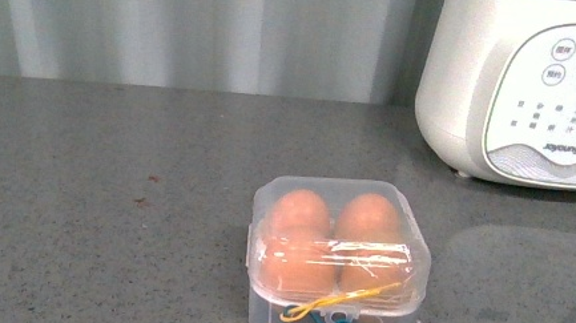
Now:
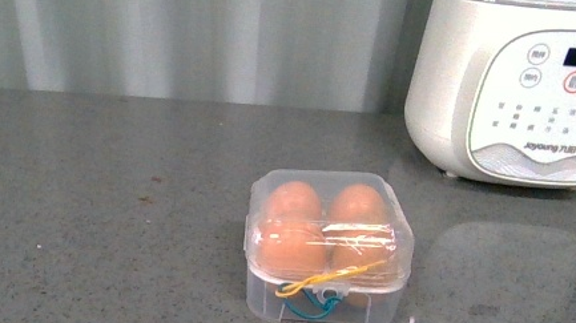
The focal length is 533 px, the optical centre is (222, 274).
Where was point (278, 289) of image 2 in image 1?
[283, 312]
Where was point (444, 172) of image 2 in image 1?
[457, 171]
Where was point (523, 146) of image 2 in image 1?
[542, 148]
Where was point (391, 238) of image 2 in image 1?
[407, 259]
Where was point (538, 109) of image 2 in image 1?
[560, 108]
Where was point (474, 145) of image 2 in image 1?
[490, 145]
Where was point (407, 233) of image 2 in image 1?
[424, 252]
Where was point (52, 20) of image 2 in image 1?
[45, 3]
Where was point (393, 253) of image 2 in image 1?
[408, 275]
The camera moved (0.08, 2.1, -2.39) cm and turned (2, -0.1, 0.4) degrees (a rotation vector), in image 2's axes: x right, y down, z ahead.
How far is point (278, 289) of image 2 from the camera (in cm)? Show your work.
Same point in image 1: (283, 312)
Lens distortion: small
Corrected for the turn = (283, 312) rotated by (-2, 0.1, -0.4) degrees = (284, 330)
Shift in y = 330 - 289 = 41 px
Pixels from centre = 330 - 274 = 56 px
Depth = (focal length * move down - pixels from centre * move ahead) / shift = (533 * 2.1 - 56 * (-2.39)) / 41 = (1119.3 - (-133.84)) / 41 = 1253.14 / 41 = 30.6 cm
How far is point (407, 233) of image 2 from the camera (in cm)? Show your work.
Same point in image 1: (424, 252)
Lens distortion: small
Corrected for the turn = (424, 252) rotated by (-2, 0.1, -0.4) degrees = (425, 269)
Shift in y = 269 - 233 = 36 px
Pixels from centre = 269 - 274 = -5 px
Depth = (focal length * move down - pixels from centre * move ahead) / shift = (533 * 2.1 - (-5) * (-2.39)) / 36 = (1119.3 - 11.95) / 36 = 1107.35 / 36 = 30.8 cm
